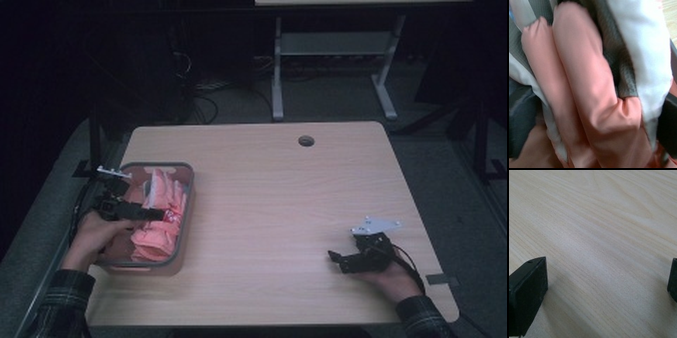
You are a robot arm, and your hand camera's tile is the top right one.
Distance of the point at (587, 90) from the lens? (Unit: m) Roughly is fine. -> 0.07 m from the camera.
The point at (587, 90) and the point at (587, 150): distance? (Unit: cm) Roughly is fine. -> Close to 4 cm.
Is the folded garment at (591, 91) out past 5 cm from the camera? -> Yes.
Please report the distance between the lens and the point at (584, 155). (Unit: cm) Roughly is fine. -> It's about 9 cm away.
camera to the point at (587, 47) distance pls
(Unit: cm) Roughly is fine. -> 6 cm.
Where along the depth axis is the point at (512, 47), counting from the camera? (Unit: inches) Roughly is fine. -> The camera is 3 in from the point at (512, 47).
